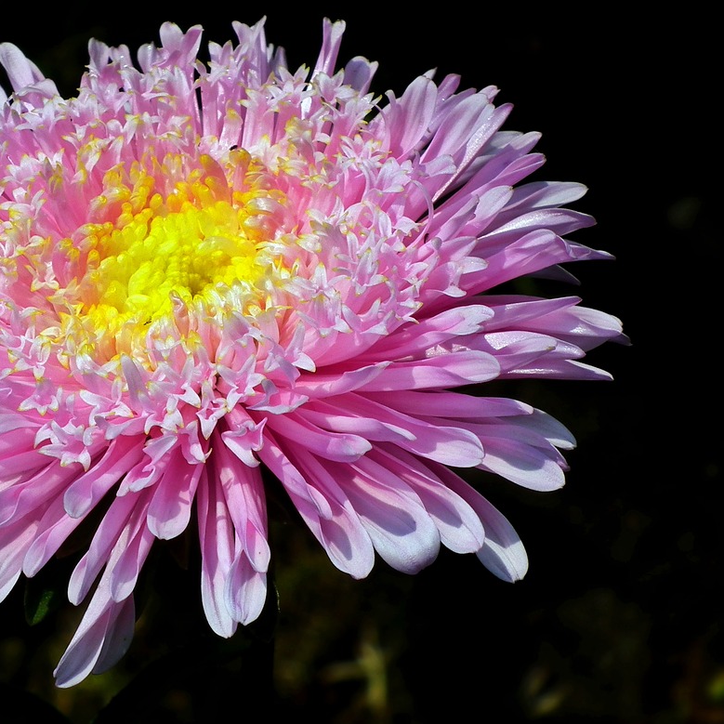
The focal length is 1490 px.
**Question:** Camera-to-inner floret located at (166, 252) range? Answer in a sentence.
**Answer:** That's 15.8 cm.

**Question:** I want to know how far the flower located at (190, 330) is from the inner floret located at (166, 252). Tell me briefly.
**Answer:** Somewhere around 1.4 cm.

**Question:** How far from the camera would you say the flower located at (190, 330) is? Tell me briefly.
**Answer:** Approximately 14.7 cm.

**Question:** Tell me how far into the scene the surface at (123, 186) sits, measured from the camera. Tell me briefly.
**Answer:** About 15.9 cm.

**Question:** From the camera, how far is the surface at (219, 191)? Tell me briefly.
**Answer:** Roughly 15.9 cm.

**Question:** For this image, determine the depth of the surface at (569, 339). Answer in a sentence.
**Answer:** I'd estimate 13.9 cm.

